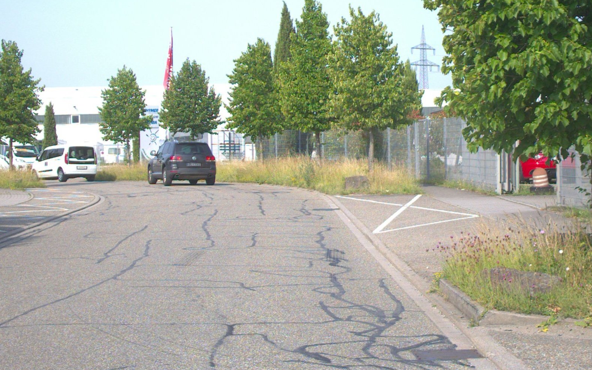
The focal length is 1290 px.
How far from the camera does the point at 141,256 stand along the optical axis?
1848 cm

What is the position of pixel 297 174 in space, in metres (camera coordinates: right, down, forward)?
(0.07, -0.37, 46.32)

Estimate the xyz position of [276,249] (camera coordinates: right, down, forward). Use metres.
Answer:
(-0.29, 0.98, 19.68)

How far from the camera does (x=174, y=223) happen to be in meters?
25.6

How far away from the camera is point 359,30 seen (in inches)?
1478

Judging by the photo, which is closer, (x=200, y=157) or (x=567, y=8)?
(x=567, y=8)

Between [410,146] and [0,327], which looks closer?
[0,327]

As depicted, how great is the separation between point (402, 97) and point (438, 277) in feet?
72.4

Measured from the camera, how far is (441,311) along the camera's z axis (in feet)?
41.0

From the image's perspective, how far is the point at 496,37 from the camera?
11.2 m

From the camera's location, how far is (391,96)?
37284 mm

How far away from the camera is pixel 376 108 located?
3748cm

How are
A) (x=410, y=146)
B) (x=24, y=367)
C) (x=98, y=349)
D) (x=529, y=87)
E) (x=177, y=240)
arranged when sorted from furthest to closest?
1. (x=410, y=146)
2. (x=177, y=240)
3. (x=529, y=87)
4. (x=98, y=349)
5. (x=24, y=367)

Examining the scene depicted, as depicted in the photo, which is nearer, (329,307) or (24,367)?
(24,367)

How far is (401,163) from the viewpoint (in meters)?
40.5

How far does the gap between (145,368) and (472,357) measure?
2517 millimetres

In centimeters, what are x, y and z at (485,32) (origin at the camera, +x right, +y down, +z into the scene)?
(164, -131, 1113)

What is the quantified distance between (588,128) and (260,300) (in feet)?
13.0

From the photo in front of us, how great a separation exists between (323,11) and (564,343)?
36072mm

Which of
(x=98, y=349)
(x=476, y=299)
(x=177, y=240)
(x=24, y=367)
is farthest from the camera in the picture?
(x=177, y=240)

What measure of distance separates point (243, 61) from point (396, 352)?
1747 inches

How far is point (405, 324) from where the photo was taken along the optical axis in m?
11.8

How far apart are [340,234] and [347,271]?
6493 mm
